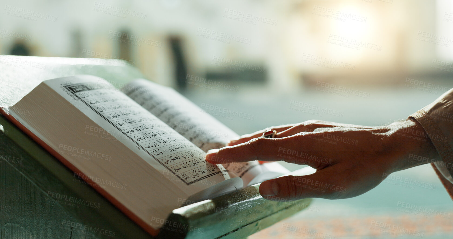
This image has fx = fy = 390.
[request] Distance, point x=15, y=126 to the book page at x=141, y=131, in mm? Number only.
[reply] 99
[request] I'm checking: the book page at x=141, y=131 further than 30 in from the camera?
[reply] no
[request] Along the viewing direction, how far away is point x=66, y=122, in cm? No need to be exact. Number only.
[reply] 32
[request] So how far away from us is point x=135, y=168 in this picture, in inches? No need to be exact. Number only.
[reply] 12
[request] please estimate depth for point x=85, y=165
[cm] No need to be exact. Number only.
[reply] 30
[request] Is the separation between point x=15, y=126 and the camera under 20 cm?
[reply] no
